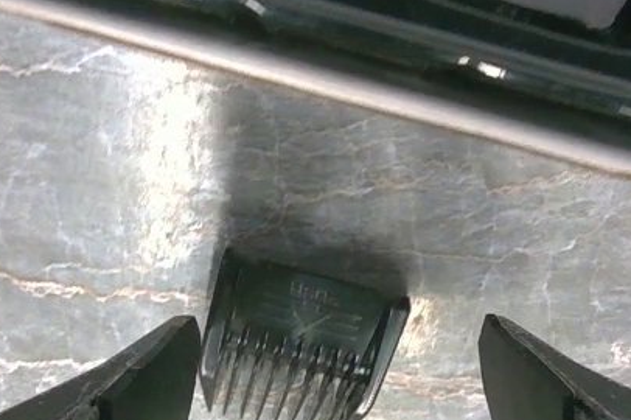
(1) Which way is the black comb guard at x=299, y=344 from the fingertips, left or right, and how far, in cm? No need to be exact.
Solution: 1 centimeter to the left
